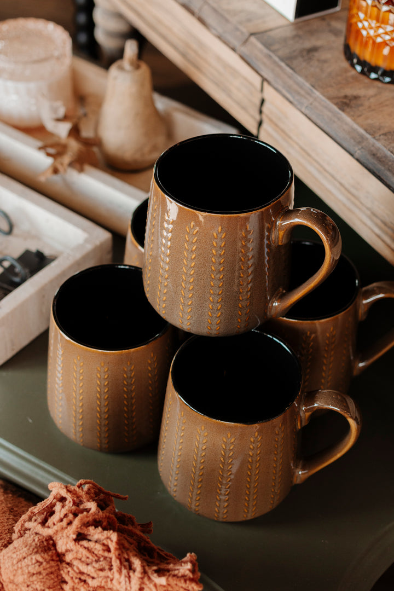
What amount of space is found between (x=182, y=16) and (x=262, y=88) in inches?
5.3

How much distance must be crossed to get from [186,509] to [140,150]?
455 millimetres

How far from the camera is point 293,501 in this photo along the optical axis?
1.52 feet

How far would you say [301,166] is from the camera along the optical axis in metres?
0.53

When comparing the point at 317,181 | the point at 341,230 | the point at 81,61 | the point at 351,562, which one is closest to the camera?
the point at 351,562

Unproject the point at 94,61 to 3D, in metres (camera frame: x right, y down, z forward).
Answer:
(-0.15, -0.34, 0.91)

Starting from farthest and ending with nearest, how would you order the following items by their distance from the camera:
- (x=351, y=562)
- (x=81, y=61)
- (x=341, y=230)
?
(x=81, y=61)
(x=341, y=230)
(x=351, y=562)

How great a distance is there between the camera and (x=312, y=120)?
49cm

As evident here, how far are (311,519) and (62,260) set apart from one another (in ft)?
1.03

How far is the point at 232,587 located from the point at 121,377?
157mm

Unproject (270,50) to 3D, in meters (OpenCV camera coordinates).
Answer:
(0.06, -0.21, 0.53)

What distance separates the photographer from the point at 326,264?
36cm

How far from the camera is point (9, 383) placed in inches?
21.2

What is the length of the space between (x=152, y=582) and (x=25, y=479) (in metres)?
0.18

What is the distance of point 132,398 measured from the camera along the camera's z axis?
44cm

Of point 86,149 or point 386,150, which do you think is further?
point 86,149

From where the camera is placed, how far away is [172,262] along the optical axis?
0.38m

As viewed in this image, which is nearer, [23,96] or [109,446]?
[109,446]

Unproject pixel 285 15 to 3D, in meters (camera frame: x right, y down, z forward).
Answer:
(0.08, -0.26, 0.57)

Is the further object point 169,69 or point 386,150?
point 169,69

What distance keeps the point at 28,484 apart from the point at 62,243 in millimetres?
272

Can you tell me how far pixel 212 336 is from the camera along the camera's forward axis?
398mm

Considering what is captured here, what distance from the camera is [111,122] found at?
749 mm
